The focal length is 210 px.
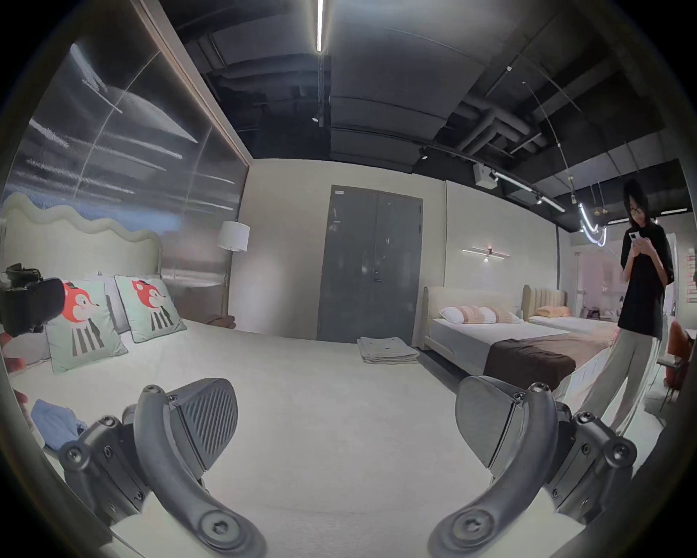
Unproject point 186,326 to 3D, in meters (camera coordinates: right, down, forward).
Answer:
(-1.082, 0.310, 1.081)

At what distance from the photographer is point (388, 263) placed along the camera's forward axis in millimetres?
2965

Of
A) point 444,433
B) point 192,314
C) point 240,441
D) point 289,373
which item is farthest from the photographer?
point 192,314

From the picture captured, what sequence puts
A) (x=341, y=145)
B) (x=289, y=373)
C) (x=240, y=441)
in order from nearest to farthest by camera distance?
1. (x=240, y=441)
2. (x=289, y=373)
3. (x=341, y=145)

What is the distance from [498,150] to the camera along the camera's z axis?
280.5cm

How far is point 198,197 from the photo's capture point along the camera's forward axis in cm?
173.1

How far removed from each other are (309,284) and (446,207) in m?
2.53

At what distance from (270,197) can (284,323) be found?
6.179ft

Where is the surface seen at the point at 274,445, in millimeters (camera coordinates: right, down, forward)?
(-176, 393, 366)

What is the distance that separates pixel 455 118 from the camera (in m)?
2.43

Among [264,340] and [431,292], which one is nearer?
[264,340]

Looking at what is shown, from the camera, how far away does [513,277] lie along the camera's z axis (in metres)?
3.15

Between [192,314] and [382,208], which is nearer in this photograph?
[192,314]

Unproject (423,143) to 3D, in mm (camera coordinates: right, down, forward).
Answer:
(980, -1777, 2199)

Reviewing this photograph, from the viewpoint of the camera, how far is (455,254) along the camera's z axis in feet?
9.98

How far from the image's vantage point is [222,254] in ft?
7.97

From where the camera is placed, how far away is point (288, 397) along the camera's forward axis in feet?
1.97

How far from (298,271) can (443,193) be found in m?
2.69

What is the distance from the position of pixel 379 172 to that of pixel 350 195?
2.121 ft

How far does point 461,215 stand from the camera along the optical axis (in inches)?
120.57

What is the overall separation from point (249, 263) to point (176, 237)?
130.5cm

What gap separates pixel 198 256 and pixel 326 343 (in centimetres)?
178.8

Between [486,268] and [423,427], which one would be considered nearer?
[423,427]
